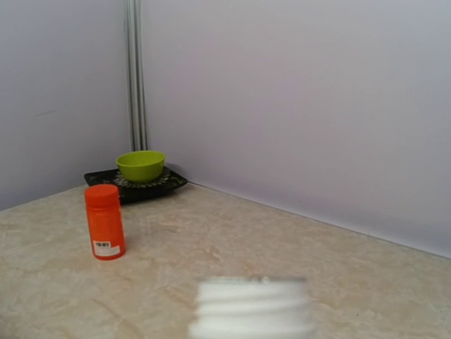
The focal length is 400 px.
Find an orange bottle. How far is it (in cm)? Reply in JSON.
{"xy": [102, 197], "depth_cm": 55.6}
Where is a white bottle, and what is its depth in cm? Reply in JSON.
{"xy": [252, 319], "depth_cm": 7.6}
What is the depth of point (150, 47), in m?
0.963
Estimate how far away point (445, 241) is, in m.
0.625
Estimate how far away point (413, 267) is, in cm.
57.1
